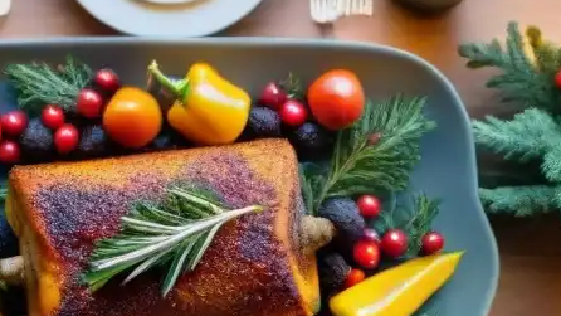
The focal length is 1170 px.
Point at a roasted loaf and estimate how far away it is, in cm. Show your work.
Pixel: (137, 307)
Endpoints: (24, 268), (299, 237)
Span in pixels = √((299 − 24)² + (268 − 237)²) = 277 px
Physical span ≈ 25.0 cm
Distance = focal length × physical span ÷ span in pixels = 1170 × 25.0 ÷ 277 = 105.6 cm
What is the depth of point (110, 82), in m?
1.107
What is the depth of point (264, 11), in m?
1.176
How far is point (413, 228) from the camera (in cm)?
111.8
